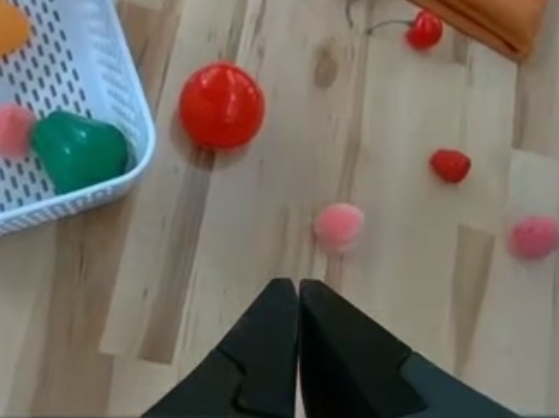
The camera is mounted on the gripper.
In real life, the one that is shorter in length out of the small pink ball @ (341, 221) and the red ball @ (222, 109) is the small pink ball.
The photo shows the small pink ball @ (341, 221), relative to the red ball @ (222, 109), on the right.
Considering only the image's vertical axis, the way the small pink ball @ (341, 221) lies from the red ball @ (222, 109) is down.
